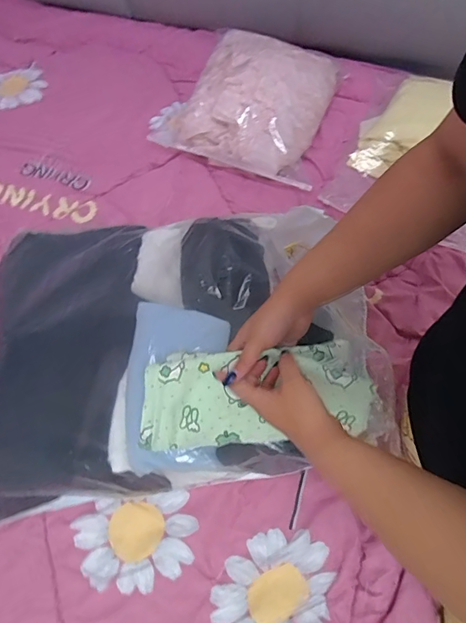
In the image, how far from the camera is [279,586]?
62.8 centimetres

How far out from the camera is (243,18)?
40.32 inches

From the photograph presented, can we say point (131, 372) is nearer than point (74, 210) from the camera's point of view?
Yes

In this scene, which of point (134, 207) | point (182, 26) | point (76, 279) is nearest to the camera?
point (76, 279)

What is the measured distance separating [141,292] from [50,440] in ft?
0.803

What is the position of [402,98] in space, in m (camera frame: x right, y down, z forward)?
(0.332, -0.417, 0.816)

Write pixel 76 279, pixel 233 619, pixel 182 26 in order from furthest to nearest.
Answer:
pixel 182 26, pixel 76 279, pixel 233 619

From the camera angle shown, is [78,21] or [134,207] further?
[78,21]

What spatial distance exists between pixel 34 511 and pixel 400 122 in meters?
0.910

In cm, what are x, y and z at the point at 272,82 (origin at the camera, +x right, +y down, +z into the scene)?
(7.5, -43.3, 79.2)

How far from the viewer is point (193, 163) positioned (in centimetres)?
89.9

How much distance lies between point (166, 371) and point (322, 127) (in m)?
0.647

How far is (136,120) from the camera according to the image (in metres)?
0.935

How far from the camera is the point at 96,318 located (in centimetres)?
66.9

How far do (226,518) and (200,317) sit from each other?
11.96 inches

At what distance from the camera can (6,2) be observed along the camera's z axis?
3.453 ft

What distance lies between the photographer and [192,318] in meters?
0.620

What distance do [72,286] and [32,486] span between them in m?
0.294

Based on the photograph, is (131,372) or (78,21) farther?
(78,21)

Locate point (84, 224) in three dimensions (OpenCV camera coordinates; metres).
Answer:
(-0.295, -0.175, 0.865)

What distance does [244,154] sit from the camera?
0.811 metres

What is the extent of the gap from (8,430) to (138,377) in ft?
0.682

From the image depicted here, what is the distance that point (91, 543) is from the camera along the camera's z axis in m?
0.667
